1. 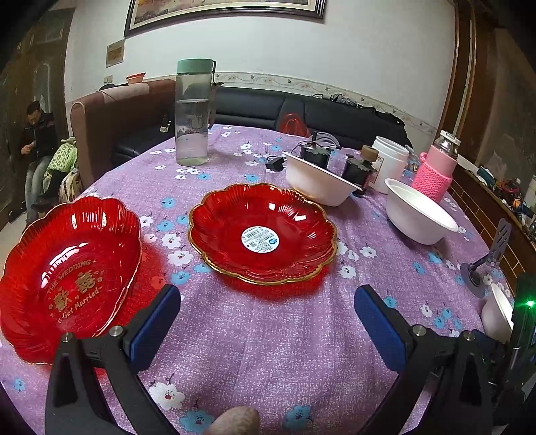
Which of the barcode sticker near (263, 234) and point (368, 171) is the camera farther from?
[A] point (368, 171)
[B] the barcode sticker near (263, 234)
A
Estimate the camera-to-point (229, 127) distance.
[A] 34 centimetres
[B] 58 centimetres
B
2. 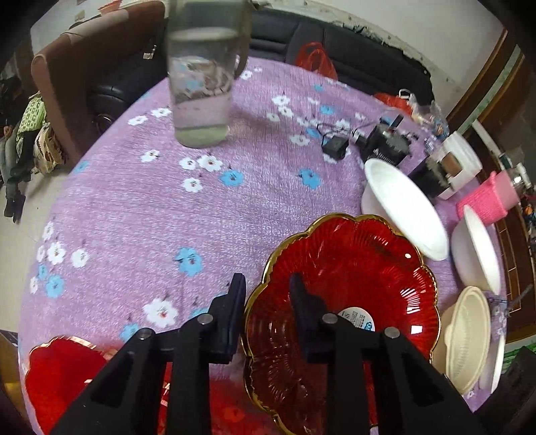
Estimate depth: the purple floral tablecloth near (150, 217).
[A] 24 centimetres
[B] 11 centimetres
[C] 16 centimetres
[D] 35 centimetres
C
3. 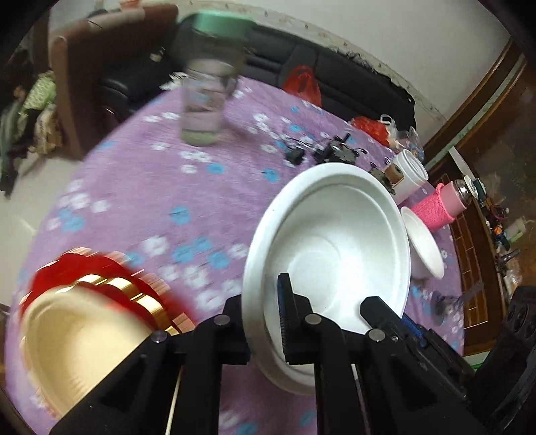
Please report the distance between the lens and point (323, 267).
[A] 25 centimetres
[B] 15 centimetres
B
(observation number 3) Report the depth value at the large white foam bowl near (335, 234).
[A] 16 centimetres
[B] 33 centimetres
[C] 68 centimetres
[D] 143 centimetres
A
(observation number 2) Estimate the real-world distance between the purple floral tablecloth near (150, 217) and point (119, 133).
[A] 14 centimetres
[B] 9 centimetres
A
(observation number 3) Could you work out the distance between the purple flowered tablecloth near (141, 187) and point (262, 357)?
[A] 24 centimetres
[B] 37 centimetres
A
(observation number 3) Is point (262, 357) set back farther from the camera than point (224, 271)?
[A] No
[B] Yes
A
